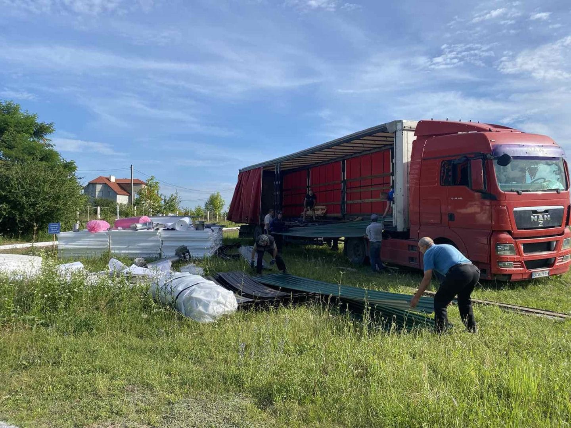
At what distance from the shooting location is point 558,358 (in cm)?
400

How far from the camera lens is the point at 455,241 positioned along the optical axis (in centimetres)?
805

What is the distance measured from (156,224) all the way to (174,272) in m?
7.37

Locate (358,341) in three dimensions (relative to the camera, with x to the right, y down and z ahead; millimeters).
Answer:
(799, 1404, 4461)

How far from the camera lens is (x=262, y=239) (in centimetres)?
948

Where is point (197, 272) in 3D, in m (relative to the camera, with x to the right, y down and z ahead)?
(-1.89, 1.26, 8.75)

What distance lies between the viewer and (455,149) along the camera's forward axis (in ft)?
26.5

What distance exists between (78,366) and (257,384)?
1859mm

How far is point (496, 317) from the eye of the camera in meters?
5.66

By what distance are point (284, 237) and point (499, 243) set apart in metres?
8.54

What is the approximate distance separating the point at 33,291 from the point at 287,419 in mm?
4223

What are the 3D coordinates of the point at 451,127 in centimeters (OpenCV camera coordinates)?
(347, -182, 852)

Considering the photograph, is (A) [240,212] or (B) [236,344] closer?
(B) [236,344]

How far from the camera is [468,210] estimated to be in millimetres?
7723

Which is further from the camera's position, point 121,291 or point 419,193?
point 419,193

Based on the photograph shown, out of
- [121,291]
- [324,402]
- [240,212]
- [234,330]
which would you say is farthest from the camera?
[240,212]

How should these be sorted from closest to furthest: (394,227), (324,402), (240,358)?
(324,402), (240,358), (394,227)

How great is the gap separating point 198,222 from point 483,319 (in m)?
10.4

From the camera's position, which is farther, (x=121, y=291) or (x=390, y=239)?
(x=390, y=239)

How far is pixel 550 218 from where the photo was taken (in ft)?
25.2

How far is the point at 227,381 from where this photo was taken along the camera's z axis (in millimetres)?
3686

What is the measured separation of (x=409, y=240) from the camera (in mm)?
9141

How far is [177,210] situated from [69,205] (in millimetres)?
17381
